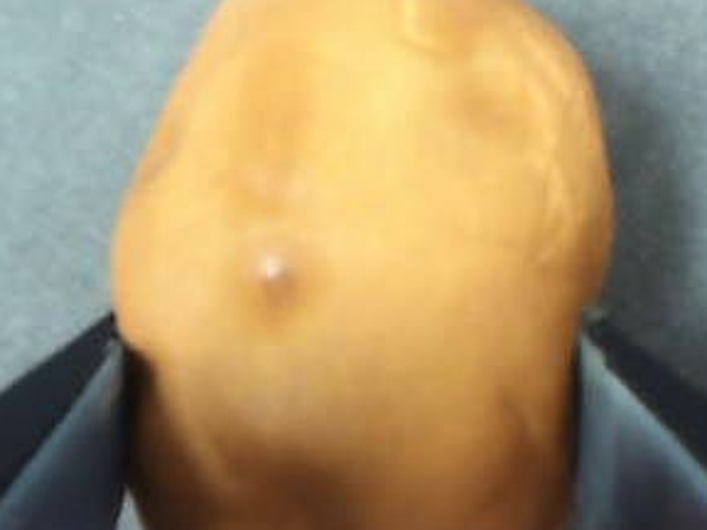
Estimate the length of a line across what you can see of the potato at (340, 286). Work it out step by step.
Actual span ≈ 5.1 cm
Edges: (114, 252), (578, 323)
Span in pixels = √((578 - 114)² + (323 - 252)²) = 469 px
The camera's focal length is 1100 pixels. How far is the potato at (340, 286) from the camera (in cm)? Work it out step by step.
Depth = focal length × actual span / span in pixels = 1100 × 5.1 / 469 = 12.0 cm
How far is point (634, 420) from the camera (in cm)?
10.8
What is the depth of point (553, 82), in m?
0.128
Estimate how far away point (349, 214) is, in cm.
11.1
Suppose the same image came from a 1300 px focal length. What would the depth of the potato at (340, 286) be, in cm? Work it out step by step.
Depth = focal length × actual span / span in pixels = 1300 × 5.1 / 469 = 14.1 cm
